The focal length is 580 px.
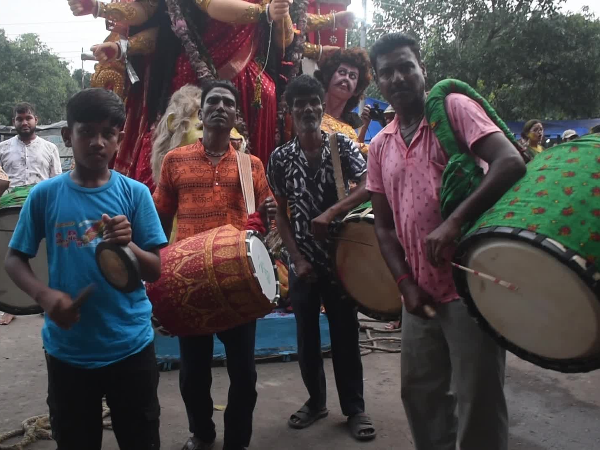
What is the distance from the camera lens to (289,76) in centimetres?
515

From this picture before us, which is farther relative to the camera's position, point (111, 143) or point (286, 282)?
point (286, 282)

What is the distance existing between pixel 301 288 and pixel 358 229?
69 centimetres

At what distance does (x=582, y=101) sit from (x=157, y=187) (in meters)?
19.1

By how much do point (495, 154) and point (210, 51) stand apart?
3448mm

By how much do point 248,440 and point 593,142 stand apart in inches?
80.6

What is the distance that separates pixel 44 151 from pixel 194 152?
366 cm

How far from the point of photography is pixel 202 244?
2490 mm

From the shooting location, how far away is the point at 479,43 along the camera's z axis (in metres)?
16.9

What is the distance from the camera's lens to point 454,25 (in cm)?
1799

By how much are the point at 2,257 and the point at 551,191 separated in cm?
231

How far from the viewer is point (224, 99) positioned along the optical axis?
2.92 meters

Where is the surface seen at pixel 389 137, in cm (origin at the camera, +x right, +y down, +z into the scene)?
(35, -35, 232)

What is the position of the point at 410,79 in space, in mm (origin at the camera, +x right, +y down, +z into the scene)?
(410, -544, 2200)

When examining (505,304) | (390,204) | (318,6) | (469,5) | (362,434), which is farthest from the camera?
(469,5)

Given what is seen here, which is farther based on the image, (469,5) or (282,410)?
(469,5)

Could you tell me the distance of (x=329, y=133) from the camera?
3.48 m

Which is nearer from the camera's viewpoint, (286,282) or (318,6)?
(286,282)

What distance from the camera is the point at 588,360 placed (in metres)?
1.67

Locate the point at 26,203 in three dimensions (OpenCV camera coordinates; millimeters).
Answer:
(-957, -77, 1991)

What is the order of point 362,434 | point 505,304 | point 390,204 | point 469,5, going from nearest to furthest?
point 505,304, point 390,204, point 362,434, point 469,5

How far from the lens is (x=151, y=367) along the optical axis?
6.97 feet

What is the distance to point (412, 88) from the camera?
2.21 m
